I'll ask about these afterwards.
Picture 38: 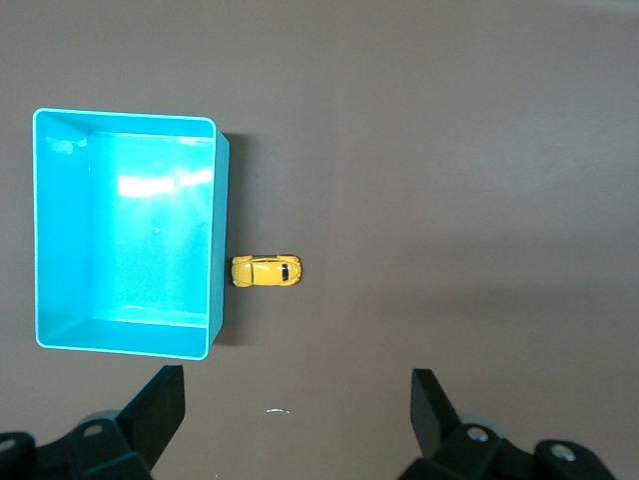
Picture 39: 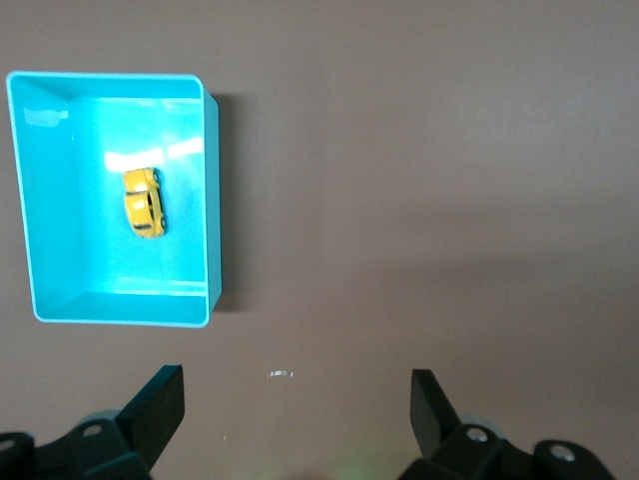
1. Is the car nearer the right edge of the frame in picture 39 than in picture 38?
no
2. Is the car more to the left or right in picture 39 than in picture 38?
left
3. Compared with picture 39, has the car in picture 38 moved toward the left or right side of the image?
right
